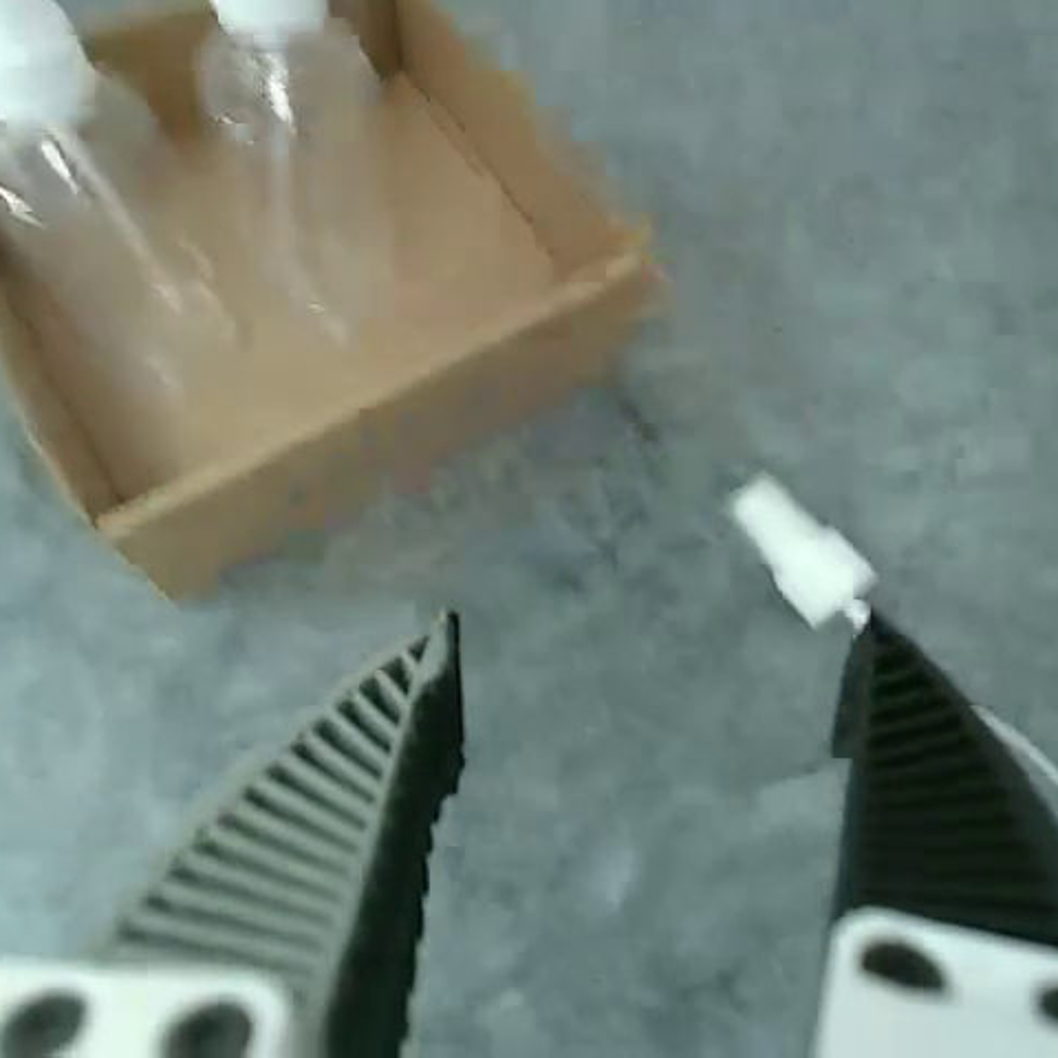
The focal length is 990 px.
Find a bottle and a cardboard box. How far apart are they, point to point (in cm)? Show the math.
Bottle: pixel (289, 87), depth ≈ 33.5 cm
Cardboard box: pixel (206, 512), depth ≈ 25.4 cm
Difference in the image plane ≈ 14.4 cm
Depth difference = 33.5 − 25.4 = 8.1 cm
Straight-line distance = √(difference in the image plane² + depth difference²) = √(14.4² + 8.1²) = 16.5 cm
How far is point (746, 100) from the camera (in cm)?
40.0
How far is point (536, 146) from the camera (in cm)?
31.4
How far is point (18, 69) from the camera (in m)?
0.246
